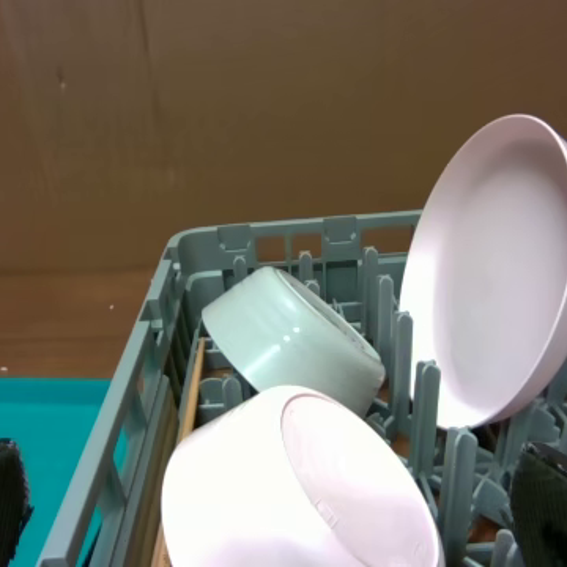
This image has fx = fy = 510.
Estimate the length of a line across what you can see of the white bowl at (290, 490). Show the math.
Physical span ≈ 10.3 cm
Edges: (164, 476), (410, 476)
Span in pixels = 410 − 164 = 246 px
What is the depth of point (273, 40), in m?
0.52
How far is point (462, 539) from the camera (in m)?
0.24
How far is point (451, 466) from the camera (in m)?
0.23
